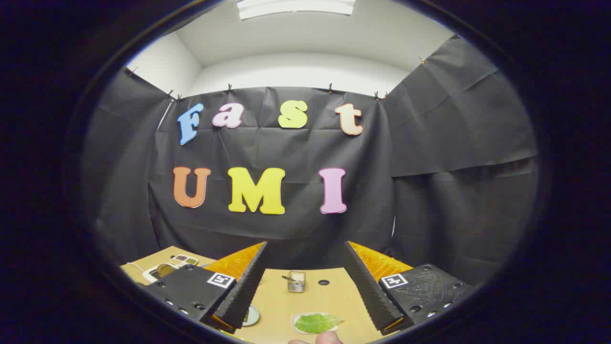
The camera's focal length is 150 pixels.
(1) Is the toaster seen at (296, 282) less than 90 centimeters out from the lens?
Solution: yes
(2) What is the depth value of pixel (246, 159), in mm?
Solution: Looks like 883 millimeters.
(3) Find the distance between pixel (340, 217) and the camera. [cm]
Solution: Roughly 90.0 centimeters from the viewpoint.
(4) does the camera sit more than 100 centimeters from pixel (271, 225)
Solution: no
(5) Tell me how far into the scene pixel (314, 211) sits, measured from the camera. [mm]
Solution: It's roughly 885 millimeters from the lens.
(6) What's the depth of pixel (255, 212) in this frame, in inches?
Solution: I'd say 33.8 inches.
